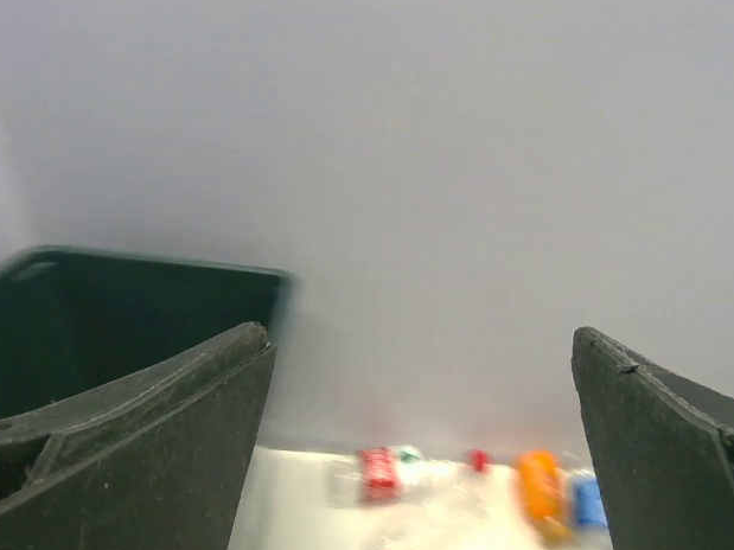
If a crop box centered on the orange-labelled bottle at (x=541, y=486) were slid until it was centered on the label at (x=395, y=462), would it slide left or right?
left
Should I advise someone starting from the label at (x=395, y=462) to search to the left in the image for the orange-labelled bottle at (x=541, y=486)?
no
